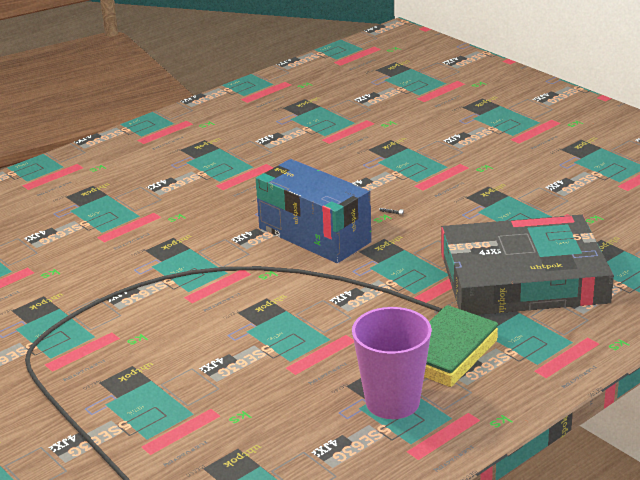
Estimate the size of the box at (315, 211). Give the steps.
Actual span ≈ 15.7 cm
Opposite edges: (256, 187), (370, 234)
Span in pixels = √((370 − 256)² + (234 − 187)²) = 123 px
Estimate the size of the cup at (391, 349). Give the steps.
Actual span ≈ 11.5 cm
Opposite edges: (391, 307), (391, 418)
Span in pixels = 418 − 307 = 111 px
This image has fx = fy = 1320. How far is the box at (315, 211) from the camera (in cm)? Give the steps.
Distance = focal length × actual span / span in pixels = 1320 × 15.7 / 123 = 168.5 cm
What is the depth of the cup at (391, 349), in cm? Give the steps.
Distance = focal length × actual span / span in pixels = 1320 × 11.5 / 111 = 136.8 cm
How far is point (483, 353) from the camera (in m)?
1.457
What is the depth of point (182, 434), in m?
1.365
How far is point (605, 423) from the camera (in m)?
2.279
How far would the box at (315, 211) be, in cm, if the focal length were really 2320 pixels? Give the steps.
Distance = focal length × actual span / span in pixels = 2320 × 15.7 / 123 = 296.1 cm
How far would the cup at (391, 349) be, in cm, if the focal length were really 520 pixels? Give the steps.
Distance = focal length × actual span / span in pixels = 520 × 11.5 / 111 = 53.9 cm
